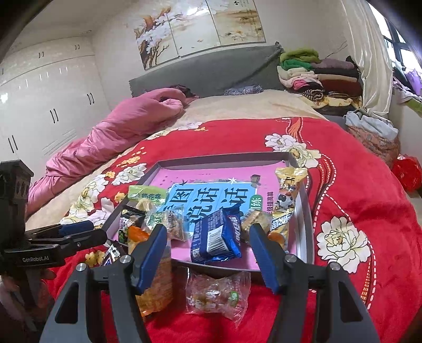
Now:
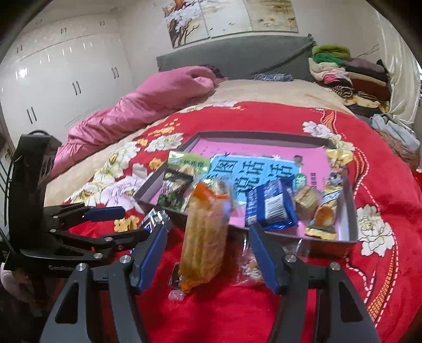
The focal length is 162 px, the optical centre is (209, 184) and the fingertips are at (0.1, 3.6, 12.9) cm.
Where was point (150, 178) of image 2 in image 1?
[112, 214]
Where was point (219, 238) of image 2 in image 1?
[161, 272]
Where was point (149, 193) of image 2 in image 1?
[113, 227]
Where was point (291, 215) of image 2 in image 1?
[231, 248]
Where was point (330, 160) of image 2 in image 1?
[279, 180]
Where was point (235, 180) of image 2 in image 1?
[189, 209]
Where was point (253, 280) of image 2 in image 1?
[199, 310]
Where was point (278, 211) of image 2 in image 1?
[218, 244]
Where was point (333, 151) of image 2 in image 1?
[282, 170]
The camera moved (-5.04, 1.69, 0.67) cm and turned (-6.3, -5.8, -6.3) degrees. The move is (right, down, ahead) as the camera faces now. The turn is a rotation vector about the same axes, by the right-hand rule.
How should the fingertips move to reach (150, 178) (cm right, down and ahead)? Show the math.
In image 1: (112, 214)
Lens distortion: too large to triangulate
Estimated depth ≈ 26.4 cm
Right of the camera ≈ -10.1 cm
Down from the camera ≈ -1.0 cm
Offset = (right, down, depth) - fingertips = (-10.1, -1.0, 26.4) - (0.1, 3.6, 12.9) = (-10.2, -4.6, 13.5) cm
Is that point where the fingertips would close? no
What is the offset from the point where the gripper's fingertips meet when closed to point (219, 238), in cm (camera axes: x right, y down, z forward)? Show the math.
In image 1: (161, 272)
Lens distortion: too large to triangulate
Estimated depth ≈ 13.7 cm
Right of the camera = (x - centre x) × depth / focal length = (219 - 209) × 13.7 / 162 = 0.8 cm
Down from the camera = (y - centre y) × depth / focal length = (238 - 184) × 13.7 / 162 = 4.6 cm
Offset = (right, down, depth) - fingertips = (0.8, 4.6, 13.7) - (0.1, 3.6, 12.9) = (0.7, 1.0, 0.8) cm
Is that point where the fingertips would close? maybe
